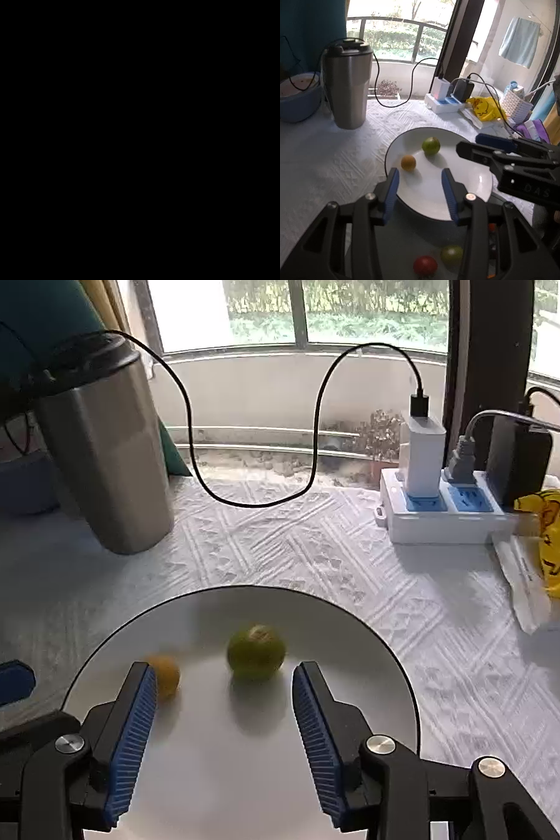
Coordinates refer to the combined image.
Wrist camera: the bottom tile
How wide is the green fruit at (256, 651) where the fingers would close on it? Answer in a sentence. To fit around the green fruit at (256, 651), the fingers should spread 1.3 inches.
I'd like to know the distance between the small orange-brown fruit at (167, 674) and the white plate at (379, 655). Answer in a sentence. Measured in 3D, the distance from the small orange-brown fruit at (167, 674) to the white plate at (379, 655) is 4.5 inches.
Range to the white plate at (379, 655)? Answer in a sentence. In camera coordinates, the white plate at (379, 655) has a depth of 7.2 inches.
